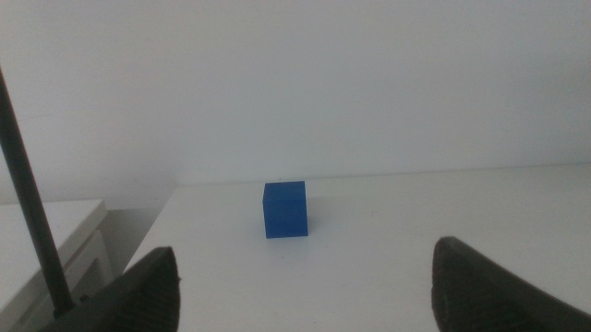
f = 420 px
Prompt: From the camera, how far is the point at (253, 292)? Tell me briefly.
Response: 41.6 centimeters from the camera.

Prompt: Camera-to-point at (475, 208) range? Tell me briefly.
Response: Roughly 53.9 centimeters.

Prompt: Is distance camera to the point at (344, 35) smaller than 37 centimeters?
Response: no

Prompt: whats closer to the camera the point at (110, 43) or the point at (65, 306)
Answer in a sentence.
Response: That's the point at (65, 306).

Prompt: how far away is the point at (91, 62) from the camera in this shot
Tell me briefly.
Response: Maybe 59.7 centimeters.

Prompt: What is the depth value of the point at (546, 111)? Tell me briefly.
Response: Approximately 61.6 centimeters.

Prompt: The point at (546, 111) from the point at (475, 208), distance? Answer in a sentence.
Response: I'd say 20.8 centimeters.

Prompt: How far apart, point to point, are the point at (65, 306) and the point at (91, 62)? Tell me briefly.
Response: Best guess: 33.6 centimeters.

